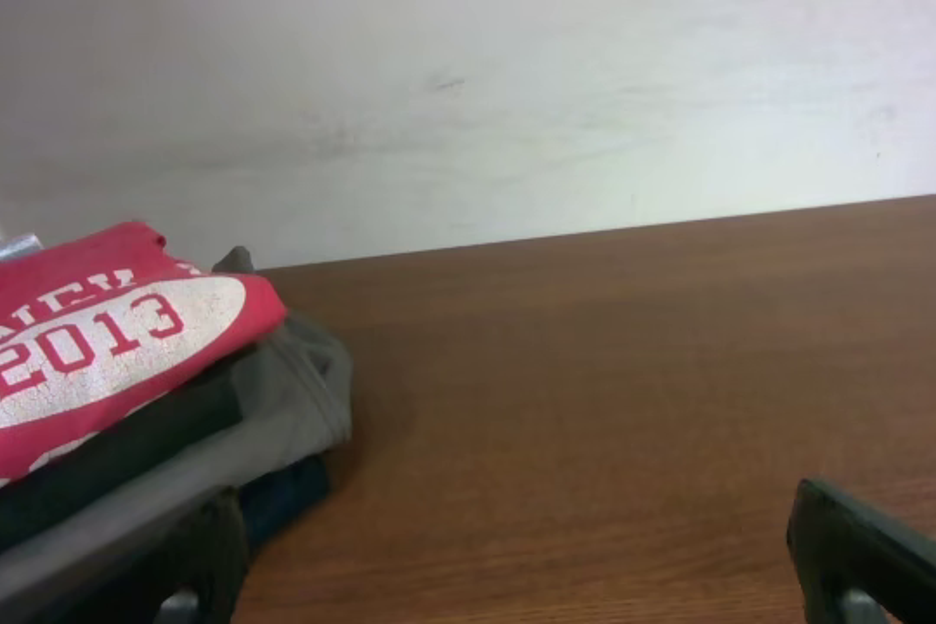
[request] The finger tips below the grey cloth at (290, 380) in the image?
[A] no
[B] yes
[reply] B
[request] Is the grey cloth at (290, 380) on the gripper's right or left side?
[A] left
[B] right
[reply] A
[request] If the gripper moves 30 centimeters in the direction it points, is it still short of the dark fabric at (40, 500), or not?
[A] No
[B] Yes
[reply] A
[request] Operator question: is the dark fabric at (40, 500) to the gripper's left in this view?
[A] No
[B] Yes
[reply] B
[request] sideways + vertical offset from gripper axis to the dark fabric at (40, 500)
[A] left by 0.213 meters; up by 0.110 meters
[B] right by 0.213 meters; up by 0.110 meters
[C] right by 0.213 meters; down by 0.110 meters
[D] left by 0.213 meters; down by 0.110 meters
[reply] D
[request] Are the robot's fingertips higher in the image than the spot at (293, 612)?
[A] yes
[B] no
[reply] A
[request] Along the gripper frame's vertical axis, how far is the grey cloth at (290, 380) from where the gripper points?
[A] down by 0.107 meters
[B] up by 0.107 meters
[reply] A
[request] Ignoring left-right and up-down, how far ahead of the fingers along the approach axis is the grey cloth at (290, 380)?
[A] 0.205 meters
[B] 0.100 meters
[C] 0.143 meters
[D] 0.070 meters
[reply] A
